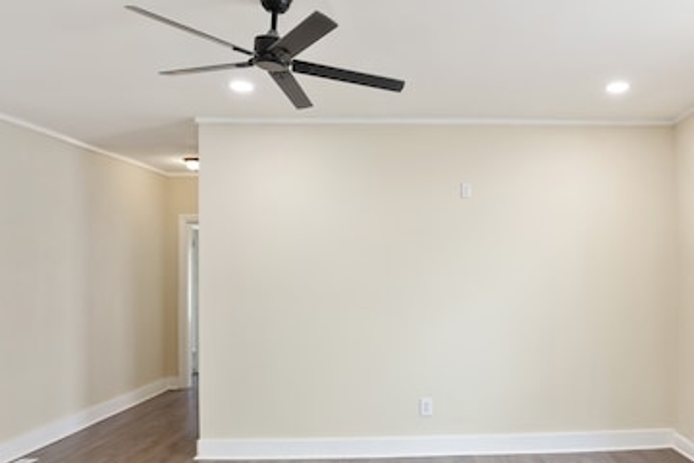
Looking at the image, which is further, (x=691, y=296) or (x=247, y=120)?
(x=247, y=120)

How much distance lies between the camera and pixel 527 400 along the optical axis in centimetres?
445

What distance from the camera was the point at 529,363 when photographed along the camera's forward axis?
4.48m

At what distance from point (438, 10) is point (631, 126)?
2499 mm

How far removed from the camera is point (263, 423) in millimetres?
4675

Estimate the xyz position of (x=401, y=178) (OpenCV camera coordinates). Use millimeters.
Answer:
(446, -399, 4752)

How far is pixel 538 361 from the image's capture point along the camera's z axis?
4468mm

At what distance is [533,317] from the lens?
4.50 meters

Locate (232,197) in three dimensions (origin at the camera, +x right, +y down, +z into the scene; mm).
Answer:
(-838, -234, 4875)

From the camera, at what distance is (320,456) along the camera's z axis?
180 inches

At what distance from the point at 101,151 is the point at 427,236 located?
3.43 m

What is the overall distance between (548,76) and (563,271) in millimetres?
1584

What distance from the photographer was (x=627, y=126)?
4.58 m

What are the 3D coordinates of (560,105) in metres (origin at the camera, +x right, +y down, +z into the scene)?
(1.52, -0.89, 4.22)

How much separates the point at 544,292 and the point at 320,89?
220 centimetres

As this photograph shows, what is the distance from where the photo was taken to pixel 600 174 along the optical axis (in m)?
4.57

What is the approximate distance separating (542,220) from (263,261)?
85.9 inches

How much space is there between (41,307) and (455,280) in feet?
11.2

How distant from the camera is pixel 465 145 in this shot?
15.5 ft
